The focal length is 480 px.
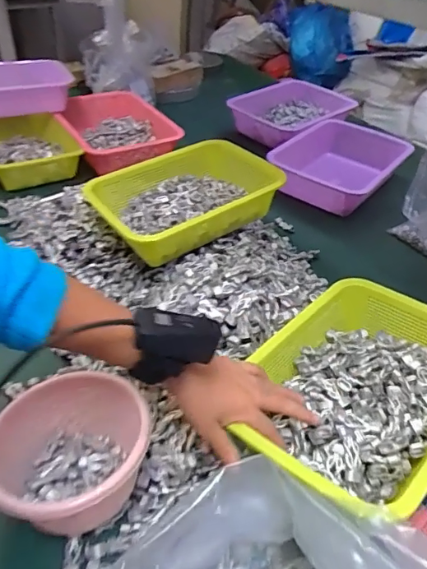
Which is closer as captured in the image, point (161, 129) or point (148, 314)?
point (148, 314)

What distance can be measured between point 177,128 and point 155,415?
65.1 centimetres

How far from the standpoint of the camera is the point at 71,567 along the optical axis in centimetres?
45.2

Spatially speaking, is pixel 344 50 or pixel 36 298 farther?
pixel 344 50

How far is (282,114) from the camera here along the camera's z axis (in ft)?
3.842

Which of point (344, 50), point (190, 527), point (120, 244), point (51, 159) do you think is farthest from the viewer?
point (344, 50)

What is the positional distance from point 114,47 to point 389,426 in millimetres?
1025

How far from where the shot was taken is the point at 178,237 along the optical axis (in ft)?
2.063

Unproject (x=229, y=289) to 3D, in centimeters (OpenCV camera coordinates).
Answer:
(1.9, 0.5, 58.1)

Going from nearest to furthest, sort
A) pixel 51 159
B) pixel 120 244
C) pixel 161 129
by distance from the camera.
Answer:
pixel 120 244
pixel 51 159
pixel 161 129

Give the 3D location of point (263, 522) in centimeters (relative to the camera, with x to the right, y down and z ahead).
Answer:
(4.4, 20.6, 43.5)

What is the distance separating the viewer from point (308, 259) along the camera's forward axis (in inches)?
31.65

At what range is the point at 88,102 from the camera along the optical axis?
1.093 meters

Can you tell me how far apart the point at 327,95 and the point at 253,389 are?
98.4 centimetres

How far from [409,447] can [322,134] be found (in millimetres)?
799

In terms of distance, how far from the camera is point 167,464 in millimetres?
510

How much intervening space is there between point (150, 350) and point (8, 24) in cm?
206.8

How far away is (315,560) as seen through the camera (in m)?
0.386

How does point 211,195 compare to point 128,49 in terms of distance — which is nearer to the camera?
point 211,195

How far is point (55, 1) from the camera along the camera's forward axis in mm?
1963

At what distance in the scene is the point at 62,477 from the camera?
0.489 metres

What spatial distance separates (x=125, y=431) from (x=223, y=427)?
170 millimetres

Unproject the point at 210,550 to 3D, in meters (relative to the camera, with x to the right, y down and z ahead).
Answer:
(-0.003, 0.225, 0.428)
